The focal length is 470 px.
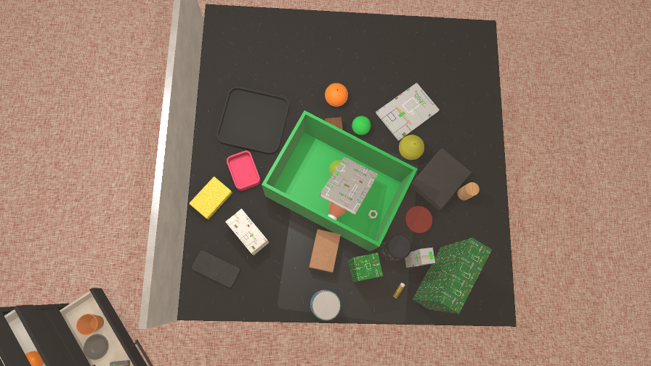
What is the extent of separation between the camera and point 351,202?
136.8 centimetres

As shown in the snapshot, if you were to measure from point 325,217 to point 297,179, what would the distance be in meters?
0.239

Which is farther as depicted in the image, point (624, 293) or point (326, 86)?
point (624, 293)

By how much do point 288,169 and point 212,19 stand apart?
1.980ft

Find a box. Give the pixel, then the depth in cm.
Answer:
[365, 267], 134.7 cm

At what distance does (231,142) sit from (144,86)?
3.325ft

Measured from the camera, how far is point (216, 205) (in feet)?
4.780

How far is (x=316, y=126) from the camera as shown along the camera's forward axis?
4.763ft

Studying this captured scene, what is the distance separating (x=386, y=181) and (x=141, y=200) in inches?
48.52

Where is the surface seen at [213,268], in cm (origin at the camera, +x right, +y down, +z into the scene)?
(-34.4, 26.3, 144.0)

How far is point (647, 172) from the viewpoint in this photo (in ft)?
7.751

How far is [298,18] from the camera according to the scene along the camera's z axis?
5.443 ft

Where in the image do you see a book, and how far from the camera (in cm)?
(349, 185), 140.8 cm

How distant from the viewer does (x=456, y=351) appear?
2108mm

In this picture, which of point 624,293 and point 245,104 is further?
point 624,293

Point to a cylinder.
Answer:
[468, 191]

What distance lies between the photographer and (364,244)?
1.414 m

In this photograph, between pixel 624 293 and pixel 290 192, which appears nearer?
pixel 290 192

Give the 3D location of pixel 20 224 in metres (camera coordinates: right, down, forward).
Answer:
(-1.376, 0.189, 2.110)

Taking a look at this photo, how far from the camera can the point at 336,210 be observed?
1456mm
